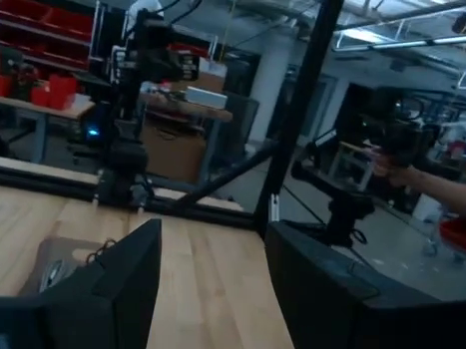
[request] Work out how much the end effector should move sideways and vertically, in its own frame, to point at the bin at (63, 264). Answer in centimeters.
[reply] 18 to the left, then 19 down
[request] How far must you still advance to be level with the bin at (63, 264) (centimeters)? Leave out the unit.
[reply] 27
